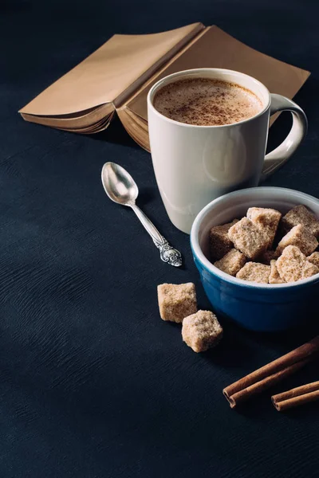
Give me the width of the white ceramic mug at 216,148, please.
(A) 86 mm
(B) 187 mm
(A)
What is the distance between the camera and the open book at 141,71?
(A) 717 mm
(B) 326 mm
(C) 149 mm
(A)
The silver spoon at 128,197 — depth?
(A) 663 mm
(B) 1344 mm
(A)
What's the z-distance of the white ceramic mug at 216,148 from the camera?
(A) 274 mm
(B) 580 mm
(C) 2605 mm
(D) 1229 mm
(B)
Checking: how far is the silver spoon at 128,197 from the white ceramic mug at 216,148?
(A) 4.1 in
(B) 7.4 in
(A)
